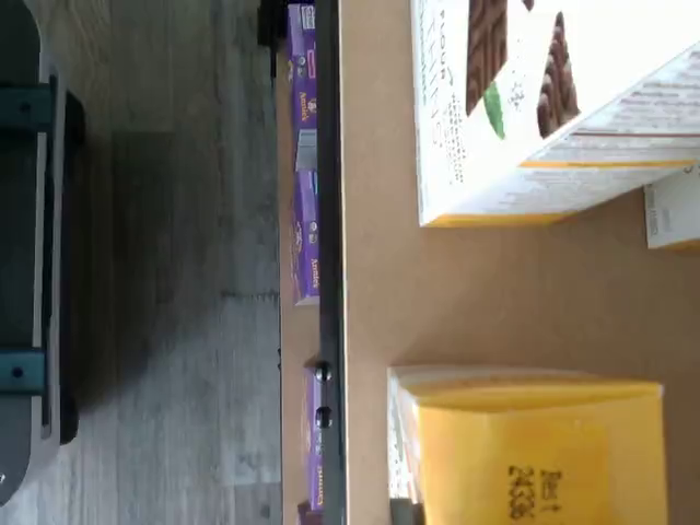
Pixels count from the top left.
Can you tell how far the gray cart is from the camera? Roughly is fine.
about 60 cm
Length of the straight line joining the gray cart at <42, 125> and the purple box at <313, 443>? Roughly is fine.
about 41 cm
